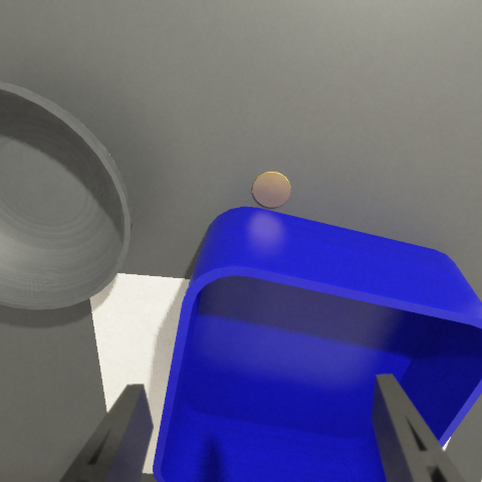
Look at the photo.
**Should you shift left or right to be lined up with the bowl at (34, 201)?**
left

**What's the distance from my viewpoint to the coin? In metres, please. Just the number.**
0.269

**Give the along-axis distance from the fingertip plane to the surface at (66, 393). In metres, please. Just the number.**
0.191

